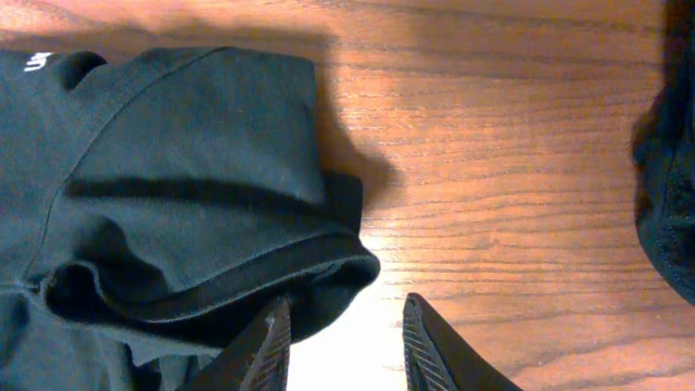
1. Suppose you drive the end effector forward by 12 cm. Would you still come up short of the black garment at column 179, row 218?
no
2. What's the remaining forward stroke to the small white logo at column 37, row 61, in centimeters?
11.0 cm
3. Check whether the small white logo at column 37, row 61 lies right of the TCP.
no
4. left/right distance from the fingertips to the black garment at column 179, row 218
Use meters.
left: 0.071 m
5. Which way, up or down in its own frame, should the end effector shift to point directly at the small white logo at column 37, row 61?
up
